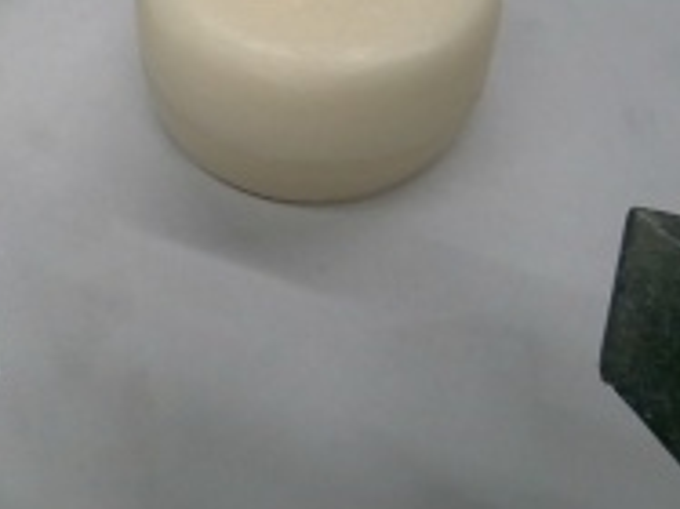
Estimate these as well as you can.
Prompt: Estimate how far from the lens the soap near (318,19) is. I need it in mm. Answer in JSON.
Response: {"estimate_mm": 126}

Prompt: Which lies at the greater depth: pixel (558,59) or pixel (550,325)? Answer in JSON.
Response: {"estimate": "pixel (558,59)"}

Prompt: For this photo, is pixel (670,147) or pixel (343,467) closer to the camera? Answer in JSON.
Response: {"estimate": "pixel (343,467)"}

